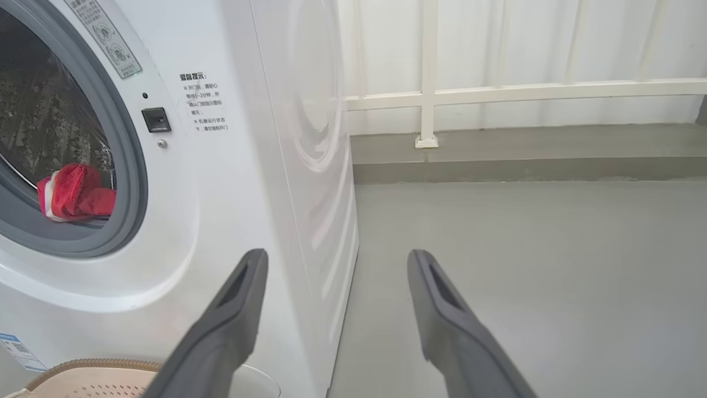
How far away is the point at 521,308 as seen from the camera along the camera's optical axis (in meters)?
0.651

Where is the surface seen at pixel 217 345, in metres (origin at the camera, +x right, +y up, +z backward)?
(-0.028, -0.030, -0.069)

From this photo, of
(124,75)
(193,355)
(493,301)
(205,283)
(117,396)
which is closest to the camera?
(193,355)

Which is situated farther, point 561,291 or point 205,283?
point 561,291

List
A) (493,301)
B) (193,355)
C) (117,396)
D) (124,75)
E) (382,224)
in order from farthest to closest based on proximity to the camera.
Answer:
(382,224), (493,301), (117,396), (124,75), (193,355)

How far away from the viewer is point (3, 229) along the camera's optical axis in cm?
39.7

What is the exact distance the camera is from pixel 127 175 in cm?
32.7

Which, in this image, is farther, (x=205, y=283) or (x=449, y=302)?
(x=205, y=283)

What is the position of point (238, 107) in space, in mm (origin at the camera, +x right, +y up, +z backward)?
(-86, 68, -264)

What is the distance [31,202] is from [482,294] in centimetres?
75.1

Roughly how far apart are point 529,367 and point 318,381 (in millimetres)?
331

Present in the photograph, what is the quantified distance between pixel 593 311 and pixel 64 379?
84.8 centimetres

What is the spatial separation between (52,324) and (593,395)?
782mm

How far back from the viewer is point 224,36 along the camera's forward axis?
24.3cm

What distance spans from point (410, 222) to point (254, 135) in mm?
705

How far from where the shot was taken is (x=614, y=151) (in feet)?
3.330

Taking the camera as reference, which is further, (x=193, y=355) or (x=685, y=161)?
(x=685, y=161)

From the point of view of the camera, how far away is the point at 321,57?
0.483 m

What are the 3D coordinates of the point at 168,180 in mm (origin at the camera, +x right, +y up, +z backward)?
(-176, 18, -326)

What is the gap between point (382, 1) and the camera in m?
1.047

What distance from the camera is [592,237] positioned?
2.651ft

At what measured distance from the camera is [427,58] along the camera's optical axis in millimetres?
1059

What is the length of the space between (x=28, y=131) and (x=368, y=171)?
2.762 feet
